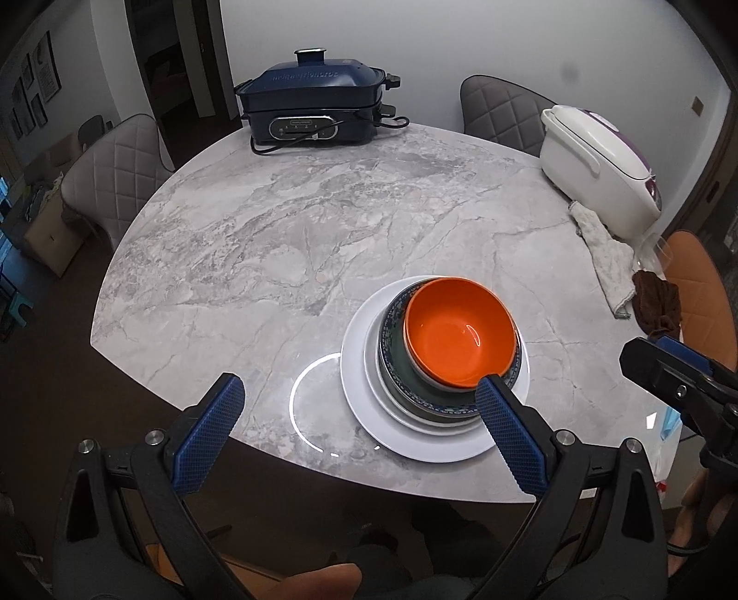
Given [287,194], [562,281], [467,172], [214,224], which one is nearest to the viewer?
[562,281]

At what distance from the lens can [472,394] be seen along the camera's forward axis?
0.790 ft

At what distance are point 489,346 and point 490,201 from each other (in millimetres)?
337

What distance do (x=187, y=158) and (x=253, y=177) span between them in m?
2.067

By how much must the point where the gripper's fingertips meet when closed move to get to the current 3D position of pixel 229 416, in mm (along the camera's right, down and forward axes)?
(-51, 12, -34)

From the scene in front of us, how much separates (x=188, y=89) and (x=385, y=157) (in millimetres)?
3047

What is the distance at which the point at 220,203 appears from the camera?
1.556 ft

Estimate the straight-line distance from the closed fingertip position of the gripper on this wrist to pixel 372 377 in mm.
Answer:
155

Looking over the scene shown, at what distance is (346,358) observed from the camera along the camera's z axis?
0.975 ft

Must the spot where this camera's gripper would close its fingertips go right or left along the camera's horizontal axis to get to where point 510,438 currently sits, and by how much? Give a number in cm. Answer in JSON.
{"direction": "right", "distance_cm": 5.1}

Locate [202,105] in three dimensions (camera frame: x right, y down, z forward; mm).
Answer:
(-1638, -1974, 2129)

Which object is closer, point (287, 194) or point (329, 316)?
point (329, 316)

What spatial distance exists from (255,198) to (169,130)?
305.1 centimetres

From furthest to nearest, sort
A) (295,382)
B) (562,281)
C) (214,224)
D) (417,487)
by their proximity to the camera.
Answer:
(214,224)
(562,281)
(295,382)
(417,487)

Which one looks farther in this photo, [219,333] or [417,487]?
[219,333]

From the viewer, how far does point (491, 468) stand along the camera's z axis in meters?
0.249

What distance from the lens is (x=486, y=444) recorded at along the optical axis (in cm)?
24.6

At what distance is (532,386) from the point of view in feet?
0.975

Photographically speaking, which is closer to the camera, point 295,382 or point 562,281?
point 295,382

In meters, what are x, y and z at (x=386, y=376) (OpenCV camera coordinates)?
(0.023, 0.073, 0.254)

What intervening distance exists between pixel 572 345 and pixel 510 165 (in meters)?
0.462

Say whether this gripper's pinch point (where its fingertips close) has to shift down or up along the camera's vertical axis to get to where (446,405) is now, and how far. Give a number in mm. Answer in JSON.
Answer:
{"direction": "down", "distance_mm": 63}

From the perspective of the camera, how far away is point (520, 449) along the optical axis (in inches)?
2.81

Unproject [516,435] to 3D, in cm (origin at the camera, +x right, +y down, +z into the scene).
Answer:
(5.1, 4.5, 7.5)

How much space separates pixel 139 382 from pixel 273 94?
572 mm

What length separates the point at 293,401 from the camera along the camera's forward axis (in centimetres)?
29.4

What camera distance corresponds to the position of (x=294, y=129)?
52.8cm
